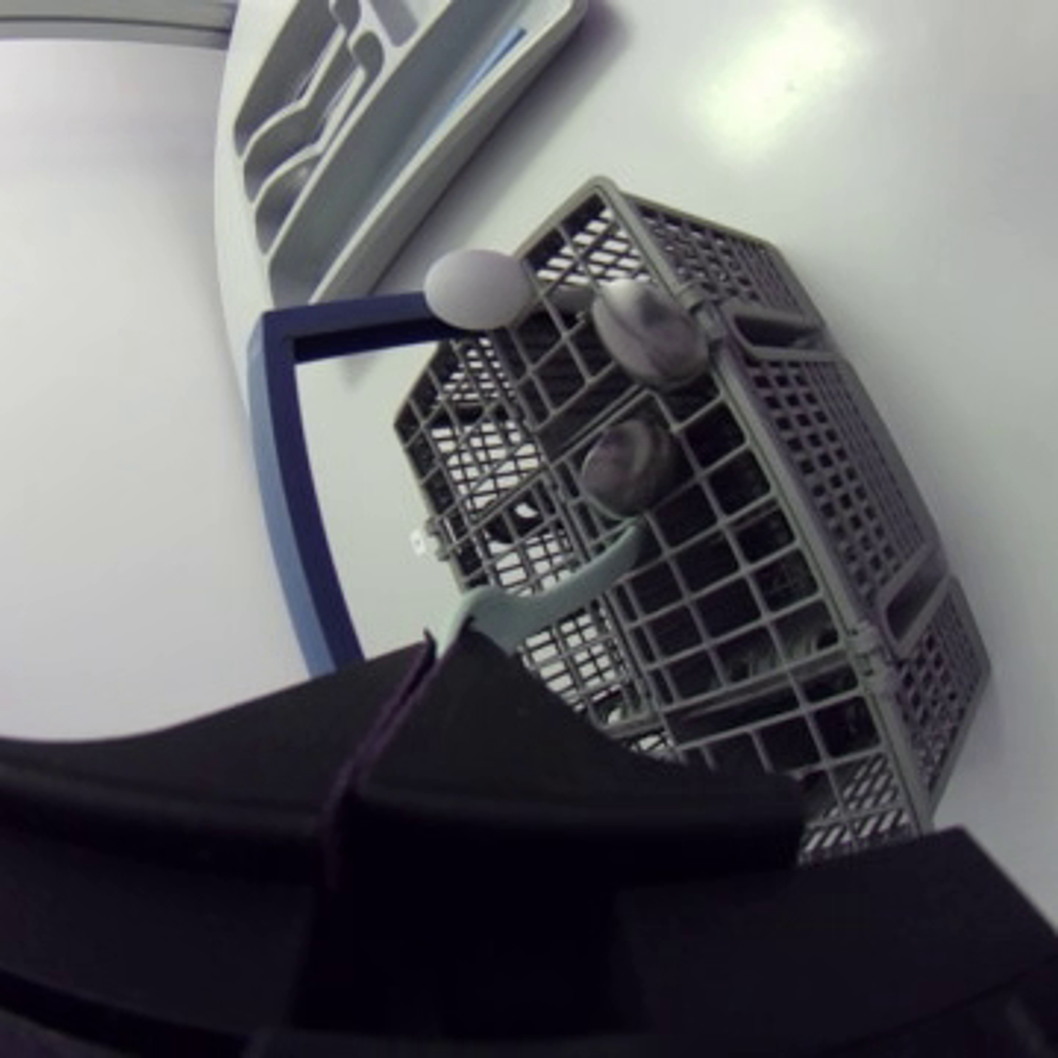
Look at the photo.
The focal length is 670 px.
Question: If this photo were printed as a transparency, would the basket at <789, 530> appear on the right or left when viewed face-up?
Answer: right

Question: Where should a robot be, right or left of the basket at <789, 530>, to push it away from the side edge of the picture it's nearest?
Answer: right

